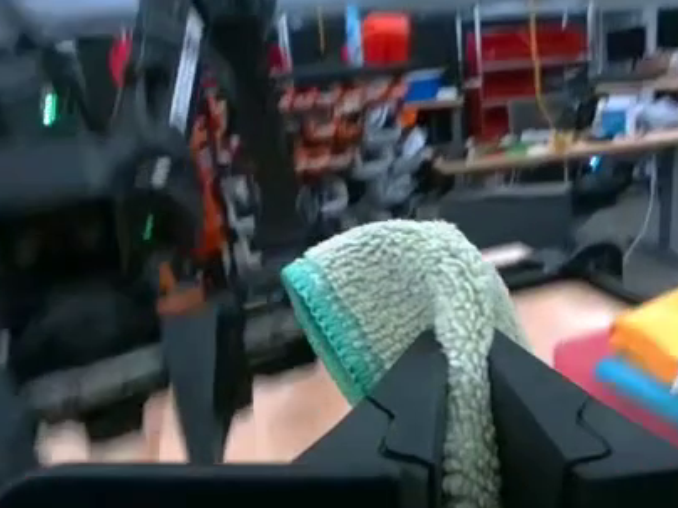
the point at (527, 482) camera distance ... 7.0 centimeters
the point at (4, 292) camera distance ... 21.1 centimeters
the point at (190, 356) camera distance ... 20.3 centimeters
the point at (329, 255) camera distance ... 11.5 centimeters
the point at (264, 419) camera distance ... 51.6 centimeters
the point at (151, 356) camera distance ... 22.8 centimeters
